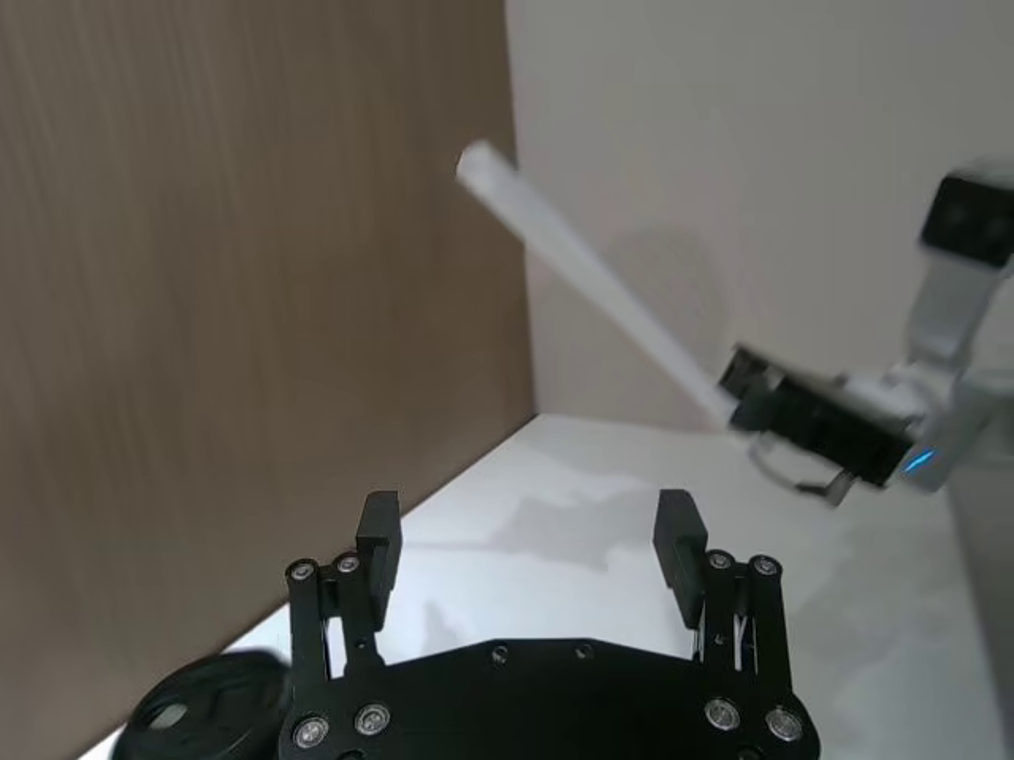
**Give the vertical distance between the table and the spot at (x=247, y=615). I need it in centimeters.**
0.0 cm

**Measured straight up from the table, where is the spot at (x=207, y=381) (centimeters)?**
19.8 cm

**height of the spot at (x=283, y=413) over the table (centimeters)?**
15.3 cm

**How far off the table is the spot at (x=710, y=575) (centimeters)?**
25.6 cm

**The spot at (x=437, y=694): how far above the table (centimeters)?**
26.2 cm

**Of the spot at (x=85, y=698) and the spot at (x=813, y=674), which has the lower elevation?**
the spot at (x=813, y=674)

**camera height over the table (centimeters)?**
33.5 cm

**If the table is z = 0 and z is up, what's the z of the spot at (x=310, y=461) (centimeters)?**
10.1 cm

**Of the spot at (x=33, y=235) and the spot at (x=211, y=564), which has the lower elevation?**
the spot at (x=211, y=564)

